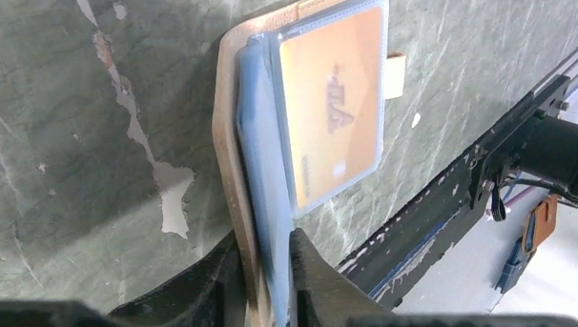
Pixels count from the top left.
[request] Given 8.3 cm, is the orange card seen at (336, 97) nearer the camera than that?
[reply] nope
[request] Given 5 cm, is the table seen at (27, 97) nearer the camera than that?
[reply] nope
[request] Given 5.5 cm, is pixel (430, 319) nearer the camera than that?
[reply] yep
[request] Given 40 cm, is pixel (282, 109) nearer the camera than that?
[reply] yep
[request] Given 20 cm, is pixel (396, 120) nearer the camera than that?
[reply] nope
